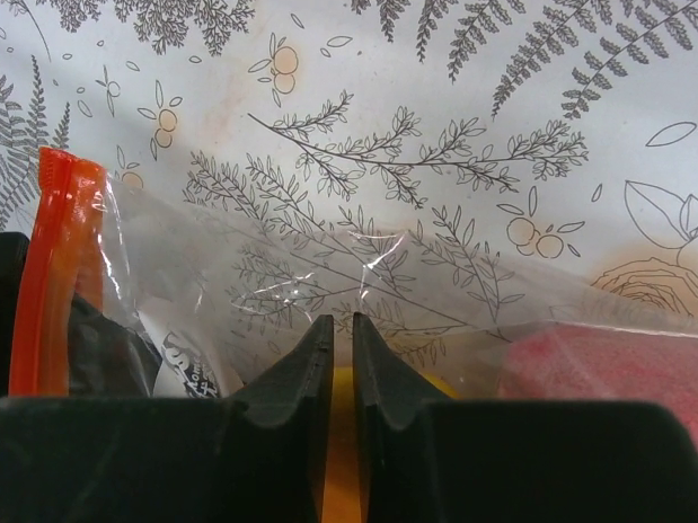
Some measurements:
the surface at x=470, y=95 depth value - 14.5 cm.
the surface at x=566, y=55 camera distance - 13.4 cm.
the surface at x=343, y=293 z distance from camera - 17.9 cm.
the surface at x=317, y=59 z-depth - 16.0 cm.
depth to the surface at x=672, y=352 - 14.1 cm.
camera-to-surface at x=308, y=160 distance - 17.1 cm.
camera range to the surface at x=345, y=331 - 18.2 cm.
